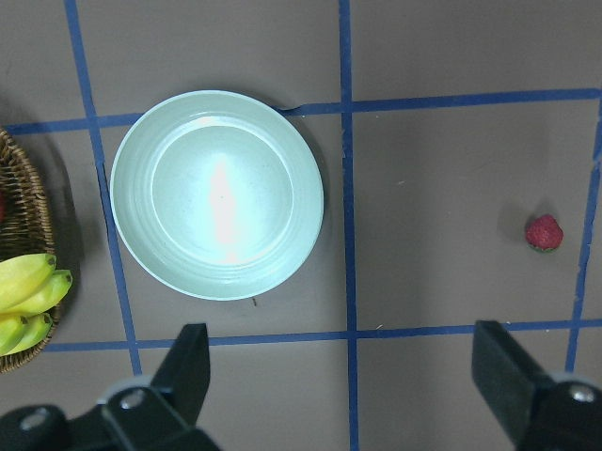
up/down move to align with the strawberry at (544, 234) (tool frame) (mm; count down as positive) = +24
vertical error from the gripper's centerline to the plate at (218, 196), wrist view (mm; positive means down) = -10
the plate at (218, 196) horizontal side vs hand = left
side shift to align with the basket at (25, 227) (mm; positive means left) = +295
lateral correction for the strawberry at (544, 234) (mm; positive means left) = -205
